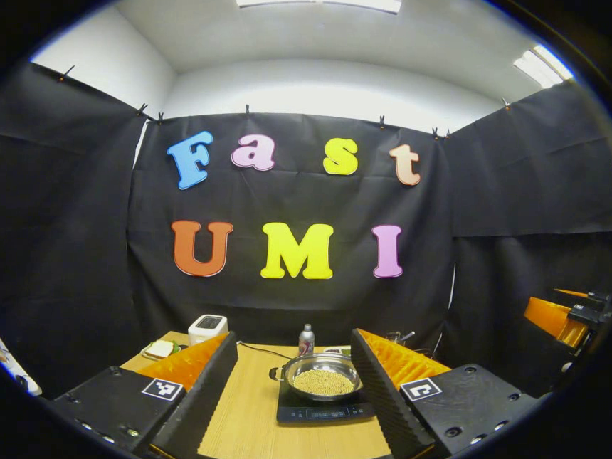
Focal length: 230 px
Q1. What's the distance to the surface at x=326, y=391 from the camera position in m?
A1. 0.502

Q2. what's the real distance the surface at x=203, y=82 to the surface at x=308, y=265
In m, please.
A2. 1.525

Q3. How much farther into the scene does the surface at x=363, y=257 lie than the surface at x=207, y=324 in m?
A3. 0.302

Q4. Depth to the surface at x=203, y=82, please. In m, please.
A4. 1.132

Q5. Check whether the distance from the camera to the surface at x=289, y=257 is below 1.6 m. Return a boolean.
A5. True

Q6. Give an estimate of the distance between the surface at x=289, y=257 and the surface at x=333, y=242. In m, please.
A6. 0.220

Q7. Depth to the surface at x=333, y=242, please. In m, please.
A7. 1.058

